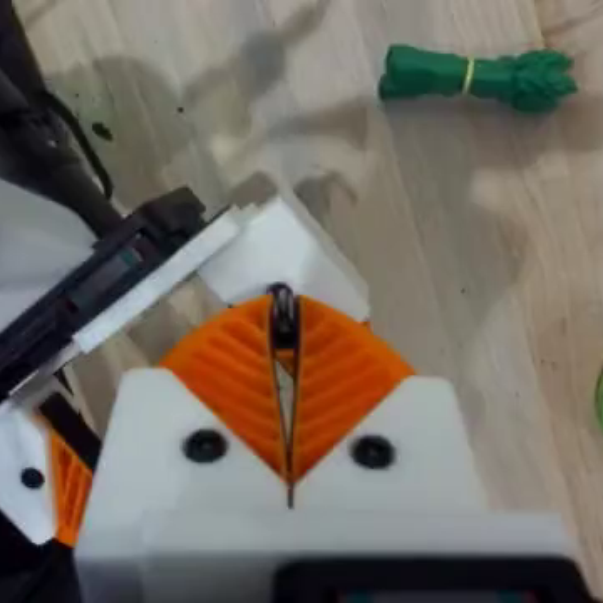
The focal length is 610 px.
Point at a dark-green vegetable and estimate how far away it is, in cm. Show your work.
Position in the image: (476, 76)
Edge pixels: (381, 75), (577, 82)
Size in the image = √((577 - 381)² + (82 - 75)²) = 196 px
Physical size ≈ 10.2 cm
Distance = focal length × physical size / size in the image = 610 × 10.2 / 196 = 31.7 cm
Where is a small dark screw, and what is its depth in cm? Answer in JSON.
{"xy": [282, 315], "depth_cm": 19.7}
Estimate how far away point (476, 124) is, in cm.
35.3
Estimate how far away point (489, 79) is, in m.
0.33
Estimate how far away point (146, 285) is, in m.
0.20
